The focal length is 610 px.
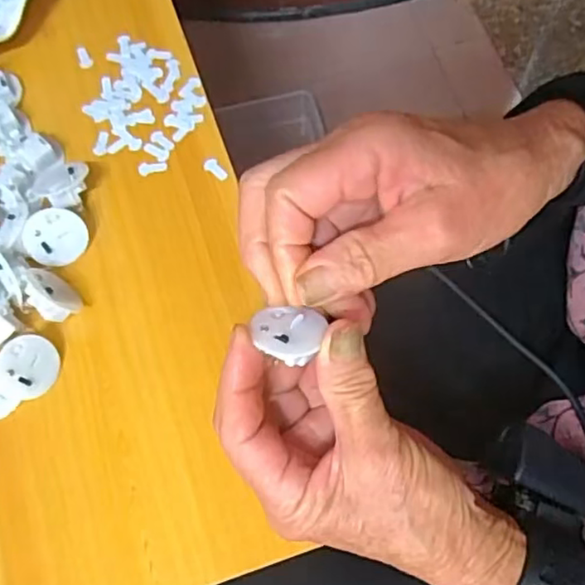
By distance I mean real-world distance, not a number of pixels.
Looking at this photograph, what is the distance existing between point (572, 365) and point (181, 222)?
0.248 metres

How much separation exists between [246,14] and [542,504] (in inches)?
41.32

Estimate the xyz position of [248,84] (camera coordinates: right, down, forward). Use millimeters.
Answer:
(-79, -373, 1195)

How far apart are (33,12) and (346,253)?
324 millimetres

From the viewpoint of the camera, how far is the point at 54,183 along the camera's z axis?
361 mm

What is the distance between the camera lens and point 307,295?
248 millimetres

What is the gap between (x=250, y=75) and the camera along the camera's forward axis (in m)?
1.187

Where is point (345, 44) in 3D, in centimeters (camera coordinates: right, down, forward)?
(9.9, -43.8, 116.9)

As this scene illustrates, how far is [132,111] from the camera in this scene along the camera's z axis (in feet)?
1.328

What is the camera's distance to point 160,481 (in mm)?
303

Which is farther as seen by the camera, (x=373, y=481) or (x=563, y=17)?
(x=563, y=17)

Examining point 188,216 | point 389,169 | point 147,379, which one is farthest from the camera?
point 188,216

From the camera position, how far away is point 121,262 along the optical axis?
359 mm

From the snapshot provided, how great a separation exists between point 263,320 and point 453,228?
0.280 ft

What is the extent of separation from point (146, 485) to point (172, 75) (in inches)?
10.11

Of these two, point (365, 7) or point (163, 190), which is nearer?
point (163, 190)

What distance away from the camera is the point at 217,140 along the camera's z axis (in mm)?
392

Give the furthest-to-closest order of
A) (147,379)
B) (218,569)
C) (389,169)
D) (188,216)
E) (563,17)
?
1. (563,17)
2. (188,216)
3. (147,379)
4. (218,569)
5. (389,169)

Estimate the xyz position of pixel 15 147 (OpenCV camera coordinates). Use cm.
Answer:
(-16.0, -8.1, 37.9)

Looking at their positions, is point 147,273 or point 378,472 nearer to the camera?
point 378,472

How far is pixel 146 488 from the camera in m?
0.301

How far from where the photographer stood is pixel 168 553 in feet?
0.947

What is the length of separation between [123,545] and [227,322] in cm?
12.8
